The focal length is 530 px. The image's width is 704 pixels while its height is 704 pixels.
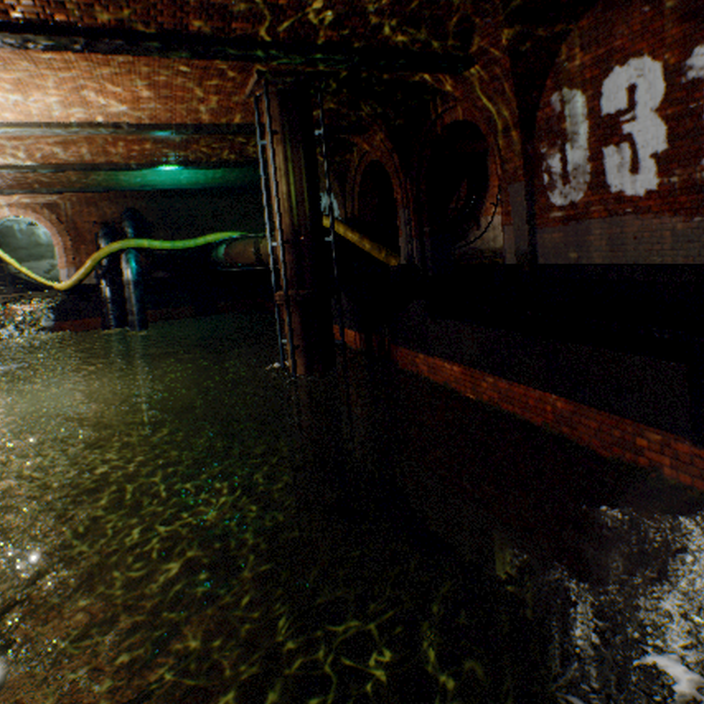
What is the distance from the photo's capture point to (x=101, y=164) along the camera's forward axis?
1567 centimetres

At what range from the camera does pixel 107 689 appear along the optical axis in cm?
946

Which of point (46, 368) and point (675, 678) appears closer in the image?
point (675, 678)

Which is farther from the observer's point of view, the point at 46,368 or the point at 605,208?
the point at 46,368

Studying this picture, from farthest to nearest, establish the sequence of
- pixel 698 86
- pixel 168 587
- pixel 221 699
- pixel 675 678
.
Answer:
pixel 168 587 → pixel 221 699 → pixel 698 86 → pixel 675 678

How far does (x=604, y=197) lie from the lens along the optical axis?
7808 mm

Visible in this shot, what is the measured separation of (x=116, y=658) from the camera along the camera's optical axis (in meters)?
10.2

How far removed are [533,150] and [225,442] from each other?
14785 mm

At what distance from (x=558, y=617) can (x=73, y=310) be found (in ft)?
71.8

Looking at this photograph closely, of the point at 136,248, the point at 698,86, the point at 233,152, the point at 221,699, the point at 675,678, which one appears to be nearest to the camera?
the point at 675,678

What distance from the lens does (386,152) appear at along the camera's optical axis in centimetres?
1354

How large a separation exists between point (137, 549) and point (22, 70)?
10279 millimetres

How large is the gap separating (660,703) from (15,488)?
1684cm

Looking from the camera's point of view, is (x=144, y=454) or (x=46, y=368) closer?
(x=144, y=454)

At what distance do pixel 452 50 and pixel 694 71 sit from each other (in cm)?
374

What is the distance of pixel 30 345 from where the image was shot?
22939mm

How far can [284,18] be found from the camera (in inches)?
271

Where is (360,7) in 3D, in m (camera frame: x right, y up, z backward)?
(0.12, 4.83, -6.81)

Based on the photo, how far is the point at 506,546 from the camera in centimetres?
820

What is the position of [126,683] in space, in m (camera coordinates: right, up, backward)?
(-3.57, -5.20, -9.54)

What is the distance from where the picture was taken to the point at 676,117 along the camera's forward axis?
6.41 meters

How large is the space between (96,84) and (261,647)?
411 inches

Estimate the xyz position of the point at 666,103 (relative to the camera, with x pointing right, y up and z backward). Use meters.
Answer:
(4.28, 3.39, -6.49)
